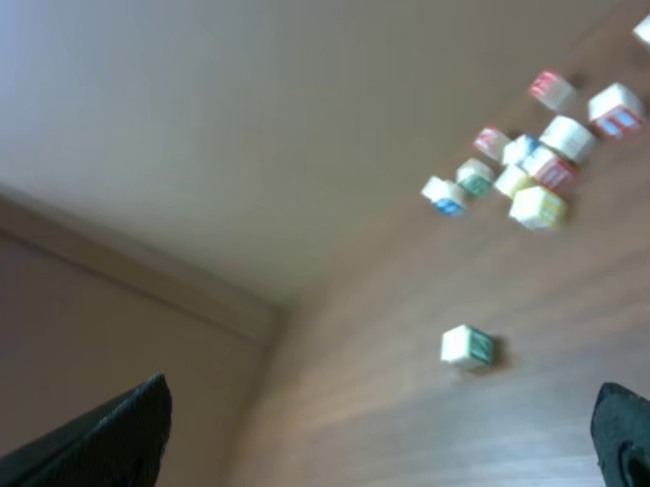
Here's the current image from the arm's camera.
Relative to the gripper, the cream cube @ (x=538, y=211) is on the right.
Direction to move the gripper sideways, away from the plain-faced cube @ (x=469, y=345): left.
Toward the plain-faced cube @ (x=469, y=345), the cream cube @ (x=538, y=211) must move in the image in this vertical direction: down.
